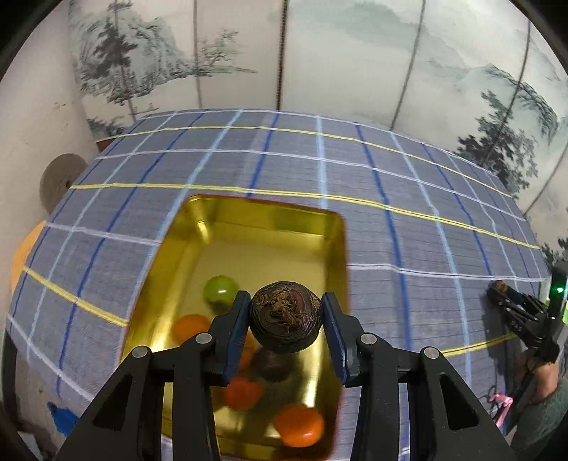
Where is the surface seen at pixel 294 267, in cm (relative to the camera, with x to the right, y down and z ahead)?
(1.0, 3.1, 23.9)

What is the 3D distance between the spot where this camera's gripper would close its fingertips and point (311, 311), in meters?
0.032

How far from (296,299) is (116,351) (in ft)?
0.704

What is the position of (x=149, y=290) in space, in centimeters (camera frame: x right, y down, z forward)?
(-12.5, 4.7, 17.1)

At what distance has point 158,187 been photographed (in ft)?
1.006

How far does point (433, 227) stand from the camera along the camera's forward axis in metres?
0.295

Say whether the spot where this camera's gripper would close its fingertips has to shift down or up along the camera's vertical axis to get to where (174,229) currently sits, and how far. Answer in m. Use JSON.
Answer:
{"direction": "up", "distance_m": 0.045}

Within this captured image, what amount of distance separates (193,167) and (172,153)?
0.085 m

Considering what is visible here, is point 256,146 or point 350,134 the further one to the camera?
point 350,134

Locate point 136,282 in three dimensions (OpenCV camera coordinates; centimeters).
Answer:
(-17.4, 5.1, 21.0)

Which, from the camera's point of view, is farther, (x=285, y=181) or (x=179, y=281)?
(x=285, y=181)

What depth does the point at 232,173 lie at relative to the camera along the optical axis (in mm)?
331

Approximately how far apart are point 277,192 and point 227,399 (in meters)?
0.265

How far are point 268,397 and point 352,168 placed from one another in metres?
0.366

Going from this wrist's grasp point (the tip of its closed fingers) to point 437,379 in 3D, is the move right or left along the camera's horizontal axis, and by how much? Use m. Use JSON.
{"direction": "right", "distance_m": 0.052}

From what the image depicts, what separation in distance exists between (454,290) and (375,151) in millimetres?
325

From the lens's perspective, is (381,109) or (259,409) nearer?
(259,409)

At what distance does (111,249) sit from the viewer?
232 mm

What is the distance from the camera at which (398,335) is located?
19.5 centimetres

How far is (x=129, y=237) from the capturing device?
0.805 feet

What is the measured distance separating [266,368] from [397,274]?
0.187 m

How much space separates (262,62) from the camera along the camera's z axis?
65.4 cm

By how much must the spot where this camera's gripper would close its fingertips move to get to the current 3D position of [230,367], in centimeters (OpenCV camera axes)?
(-2.0, 1.2, -6.2)

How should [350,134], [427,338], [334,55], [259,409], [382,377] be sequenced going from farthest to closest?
[334,55] > [350,134] > [427,338] > [259,409] > [382,377]

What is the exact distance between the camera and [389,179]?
1.174ft

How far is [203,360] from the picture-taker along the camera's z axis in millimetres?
66

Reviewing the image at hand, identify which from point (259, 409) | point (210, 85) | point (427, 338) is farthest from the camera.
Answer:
point (210, 85)
